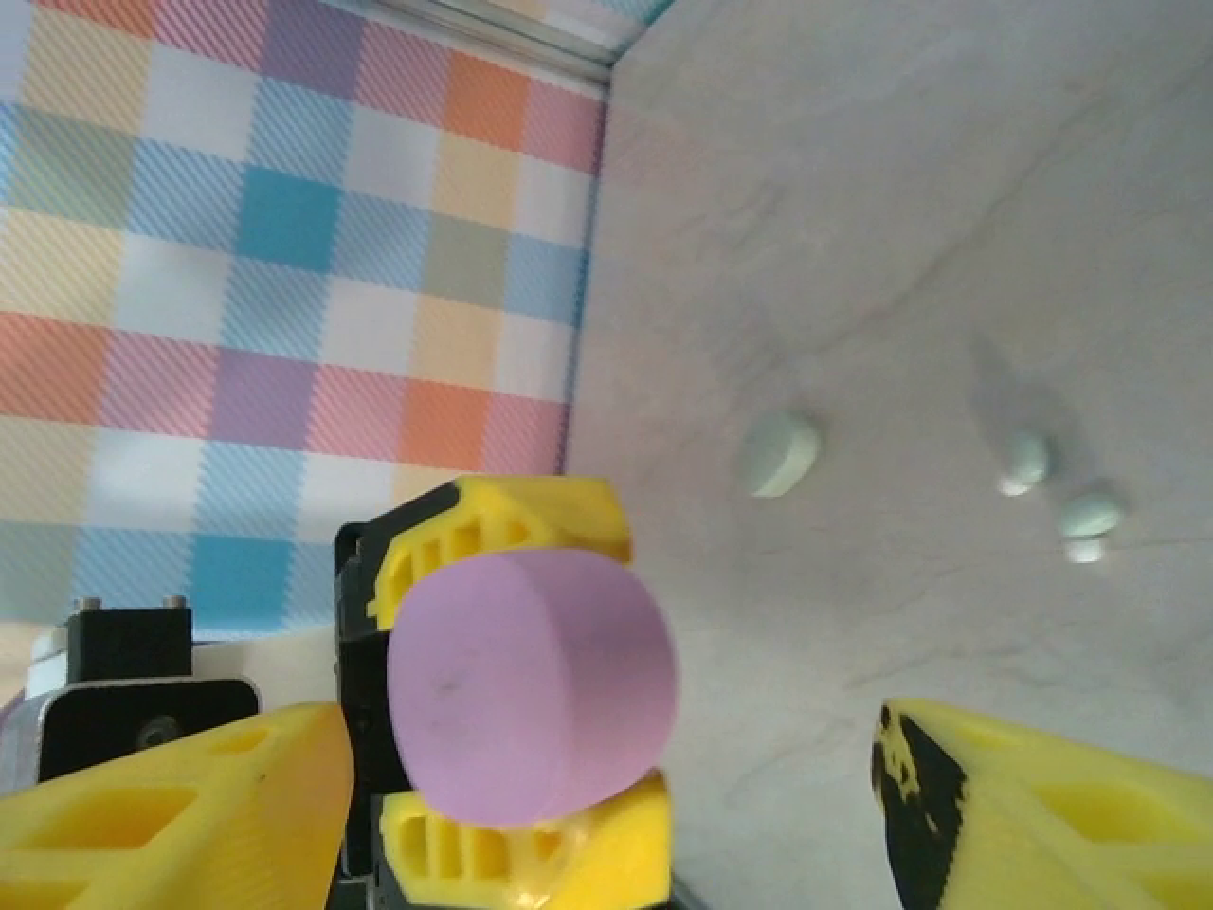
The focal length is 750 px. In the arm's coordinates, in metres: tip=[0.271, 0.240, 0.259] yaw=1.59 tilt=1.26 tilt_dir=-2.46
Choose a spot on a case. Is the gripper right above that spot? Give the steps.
Case: at (531, 687)
Spot straight below the gripper: right of the picture
Gap right in the picture ≈ -0.013 m
Gap up in the picture ≈ 0.007 m
Picture right, in the arm's axes = (cos(yaw), sin(yaw)) = (cos(1.59), sin(1.59)) = (-0.019, 1.000)
Picture up, in the arm's axes = (-sin(yaw), cos(yaw)) = (-1.000, -0.019)
Move = gap right * picture right + gap up * picture up = -0.013 * (-0.019, 1.000) + 0.007 * (-1.000, -0.019) = (-0.007, -0.013) m
New position = tip + move = (0.271, 0.240) + (-0.007, -0.013) = (0.264, 0.227) m
Distance to move = sqrt((-0.007)^2 + (-0.013)^2) = 0.015 m
Lined up (within 0.02 m)? 0.015 < 0.02, so yes
